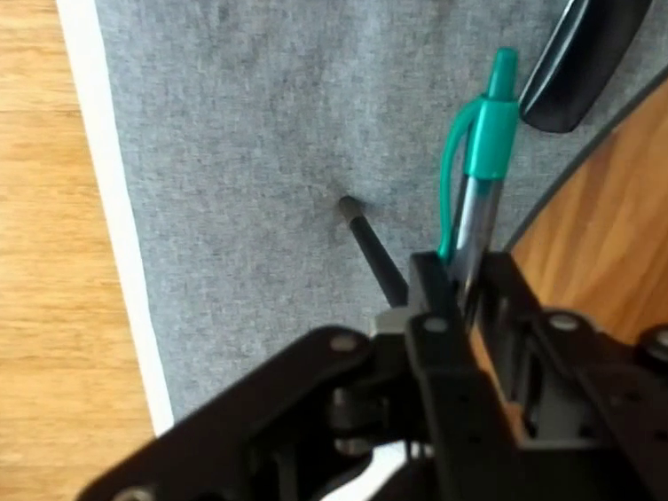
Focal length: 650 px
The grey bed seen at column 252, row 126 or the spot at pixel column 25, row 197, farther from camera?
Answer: the spot at pixel column 25, row 197
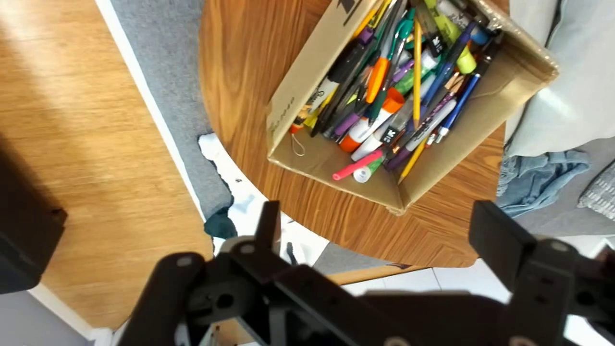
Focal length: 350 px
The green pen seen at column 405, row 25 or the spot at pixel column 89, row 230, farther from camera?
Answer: the spot at pixel column 89, row 230
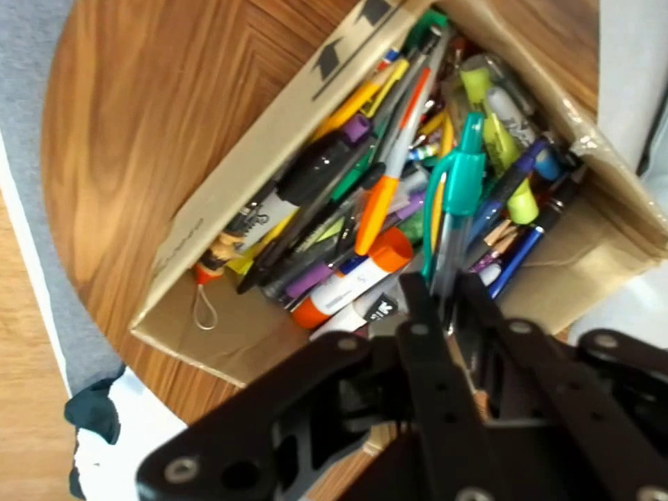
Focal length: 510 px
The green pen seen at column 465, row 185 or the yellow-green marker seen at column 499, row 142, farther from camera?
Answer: the yellow-green marker
